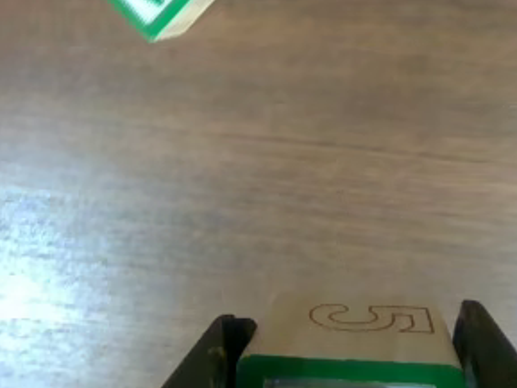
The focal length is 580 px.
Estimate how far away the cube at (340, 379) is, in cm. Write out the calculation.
Physical size: about 2.9 cm
Edge pixels: (237, 379), (462, 379)
Apparent size = 462 - 237 = 225 px
Distance from the camera = focal length * physical size / apparent size = 580 * 2.9 / 225 = 7.5 cm
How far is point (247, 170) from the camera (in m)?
0.26
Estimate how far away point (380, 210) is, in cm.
25.9
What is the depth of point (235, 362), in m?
0.08
